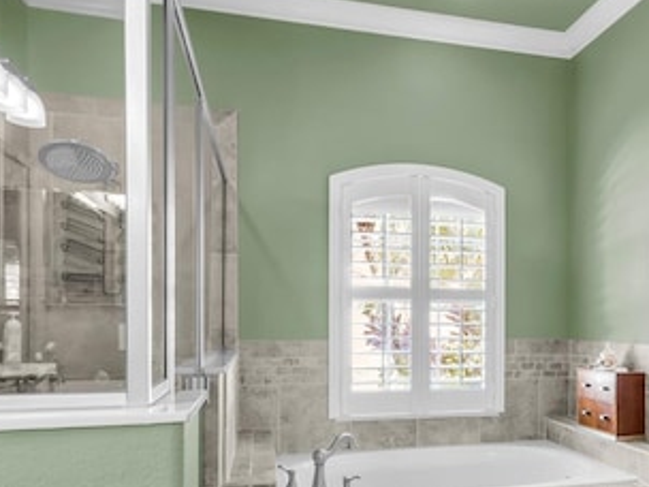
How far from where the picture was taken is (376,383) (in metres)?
3.55

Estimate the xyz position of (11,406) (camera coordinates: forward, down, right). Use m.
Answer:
(1.53, 0.35, -0.64)

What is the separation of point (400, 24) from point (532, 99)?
2.82 feet

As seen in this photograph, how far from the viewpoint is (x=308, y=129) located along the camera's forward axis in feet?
11.9

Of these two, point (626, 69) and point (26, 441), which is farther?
point (626, 69)

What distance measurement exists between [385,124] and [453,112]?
0.40m

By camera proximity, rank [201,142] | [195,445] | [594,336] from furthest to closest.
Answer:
1. [594,336]
2. [201,142]
3. [195,445]

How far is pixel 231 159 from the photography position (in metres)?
3.54

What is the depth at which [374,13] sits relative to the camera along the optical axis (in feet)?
11.9

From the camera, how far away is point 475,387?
360 cm

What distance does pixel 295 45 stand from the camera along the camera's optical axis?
12.0 feet

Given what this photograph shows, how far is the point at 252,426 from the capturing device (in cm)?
343

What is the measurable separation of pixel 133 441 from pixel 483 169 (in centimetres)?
277

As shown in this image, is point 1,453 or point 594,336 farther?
point 594,336

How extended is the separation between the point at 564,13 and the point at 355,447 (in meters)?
2.53

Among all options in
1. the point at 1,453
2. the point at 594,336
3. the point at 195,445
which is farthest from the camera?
the point at 594,336

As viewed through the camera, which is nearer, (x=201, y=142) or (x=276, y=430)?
(x=201, y=142)

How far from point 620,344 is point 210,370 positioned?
201 centimetres

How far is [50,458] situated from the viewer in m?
1.43

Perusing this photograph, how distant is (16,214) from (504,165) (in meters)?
2.75

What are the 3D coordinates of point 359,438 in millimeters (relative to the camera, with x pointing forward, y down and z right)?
(3470, 1031, 193)

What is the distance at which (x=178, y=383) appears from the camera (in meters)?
1.98

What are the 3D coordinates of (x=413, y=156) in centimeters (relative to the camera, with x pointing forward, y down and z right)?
(369, -47, 50)
